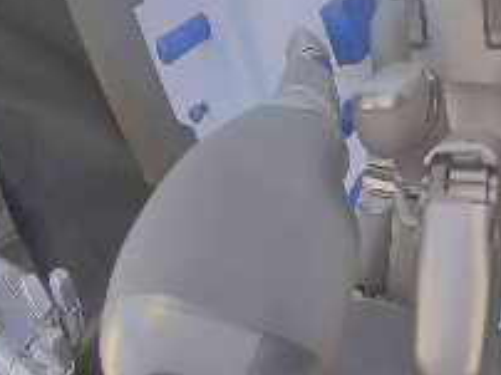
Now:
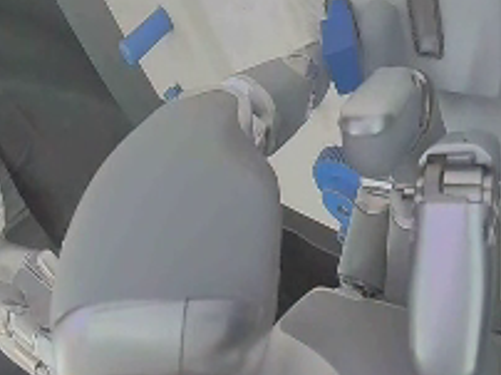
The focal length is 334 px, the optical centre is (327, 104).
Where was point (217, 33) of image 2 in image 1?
[257, 44]
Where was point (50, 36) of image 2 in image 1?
[60, 60]
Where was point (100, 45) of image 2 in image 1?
[114, 69]
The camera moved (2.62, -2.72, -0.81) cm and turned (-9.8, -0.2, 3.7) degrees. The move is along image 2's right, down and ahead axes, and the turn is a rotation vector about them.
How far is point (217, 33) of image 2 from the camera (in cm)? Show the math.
Same point in image 1: (257, 44)
Lens distortion: too large to triangulate
Depth ~ 21.7 cm
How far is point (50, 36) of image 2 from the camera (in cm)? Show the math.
Same point in image 1: (60, 60)
Lens distortion: too large to triangulate
Depth ~ 83.6 cm
